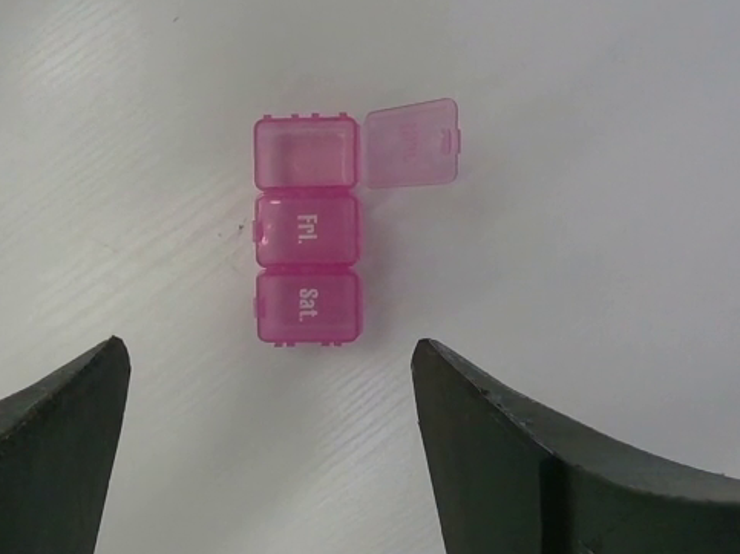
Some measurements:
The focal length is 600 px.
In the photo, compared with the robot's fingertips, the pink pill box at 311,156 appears higher.
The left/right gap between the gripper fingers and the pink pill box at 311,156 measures 0.5 inches right.
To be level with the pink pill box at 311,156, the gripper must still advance 3.8 inches.
